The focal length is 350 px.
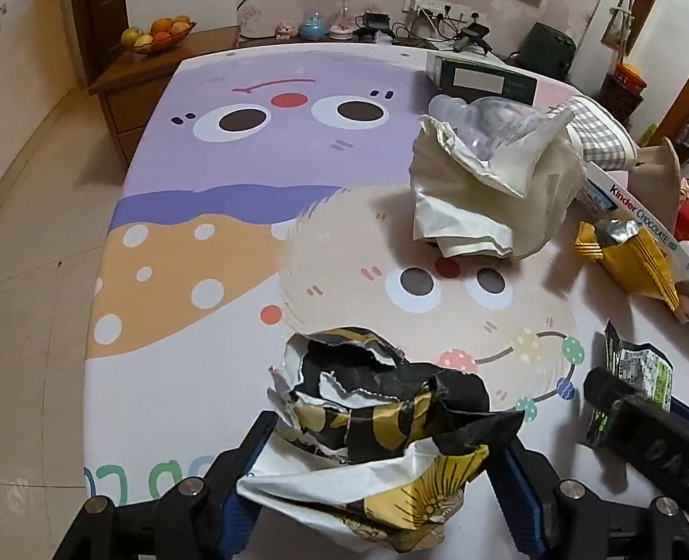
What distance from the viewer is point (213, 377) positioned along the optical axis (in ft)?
0.472

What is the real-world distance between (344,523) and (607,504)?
64 mm

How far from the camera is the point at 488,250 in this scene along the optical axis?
6.91 inches

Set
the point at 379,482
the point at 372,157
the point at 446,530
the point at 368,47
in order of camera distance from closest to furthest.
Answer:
the point at 379,482 < the point at 446,530 < the point at 372,157 < the point at 368,47

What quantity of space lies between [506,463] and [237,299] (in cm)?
13.7

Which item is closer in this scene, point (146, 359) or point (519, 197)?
point (146, 359)

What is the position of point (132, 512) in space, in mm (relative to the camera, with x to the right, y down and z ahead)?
(-55, 54, 61)

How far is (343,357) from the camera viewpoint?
9.3 centimetres

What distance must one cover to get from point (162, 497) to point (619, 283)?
0.906ft

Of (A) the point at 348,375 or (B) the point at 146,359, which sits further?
(B) the point at 146,359

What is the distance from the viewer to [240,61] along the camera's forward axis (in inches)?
14.00

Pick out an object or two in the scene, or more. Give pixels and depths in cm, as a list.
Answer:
- table (161, 353): 14.8 cm
- crumpled wrapper (379, 427): 8.0 cm

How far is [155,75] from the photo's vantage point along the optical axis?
2.839 feet

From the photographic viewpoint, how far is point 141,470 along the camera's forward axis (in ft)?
0.381

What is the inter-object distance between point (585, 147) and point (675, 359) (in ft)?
0.574

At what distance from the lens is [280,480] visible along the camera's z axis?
2.69 inches

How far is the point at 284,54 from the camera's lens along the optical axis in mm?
370

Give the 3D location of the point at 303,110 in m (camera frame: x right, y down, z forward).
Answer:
(-0.038, -0.148, 0.280)
